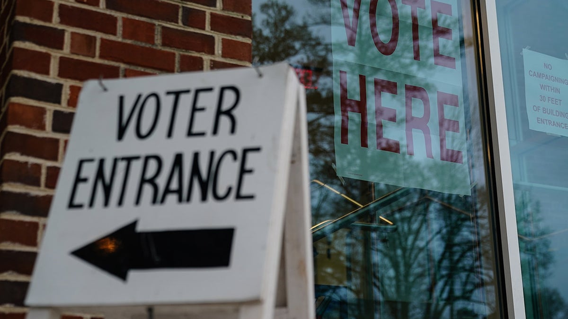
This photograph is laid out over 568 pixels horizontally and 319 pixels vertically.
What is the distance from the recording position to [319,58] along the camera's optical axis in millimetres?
2951

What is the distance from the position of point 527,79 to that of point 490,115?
319 millimetres

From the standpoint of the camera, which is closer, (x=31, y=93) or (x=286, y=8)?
(x=31, y=93)

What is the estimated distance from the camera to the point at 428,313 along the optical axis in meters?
2.88

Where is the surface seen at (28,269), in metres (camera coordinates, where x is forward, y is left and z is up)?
(2.03, 0.75, -0.32)

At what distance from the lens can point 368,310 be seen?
276 centimetres

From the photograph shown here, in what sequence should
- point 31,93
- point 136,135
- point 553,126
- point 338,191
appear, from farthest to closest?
point 553,126
point 338,191
point 31,93
point 136,135

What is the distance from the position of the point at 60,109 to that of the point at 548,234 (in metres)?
2.31

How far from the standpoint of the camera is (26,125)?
211cm

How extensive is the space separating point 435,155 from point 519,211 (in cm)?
52

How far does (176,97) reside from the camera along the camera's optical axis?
166cm

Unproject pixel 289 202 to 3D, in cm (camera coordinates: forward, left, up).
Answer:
(165, -1, -10)

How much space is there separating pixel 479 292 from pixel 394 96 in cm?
94

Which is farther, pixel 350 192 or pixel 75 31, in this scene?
pixel 350 192

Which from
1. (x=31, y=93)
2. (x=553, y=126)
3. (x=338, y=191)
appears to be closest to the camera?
(x=31, y=93)

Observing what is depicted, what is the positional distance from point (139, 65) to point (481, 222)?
1.72 meters

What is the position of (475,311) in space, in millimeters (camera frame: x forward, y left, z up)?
(2980, -826, -657)

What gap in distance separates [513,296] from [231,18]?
5.73ft

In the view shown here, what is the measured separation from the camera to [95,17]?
2283 millimetres

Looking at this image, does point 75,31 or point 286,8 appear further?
point 286,8

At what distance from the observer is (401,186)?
2.99 m

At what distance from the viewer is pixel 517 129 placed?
337 cm

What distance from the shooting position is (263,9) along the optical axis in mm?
2934
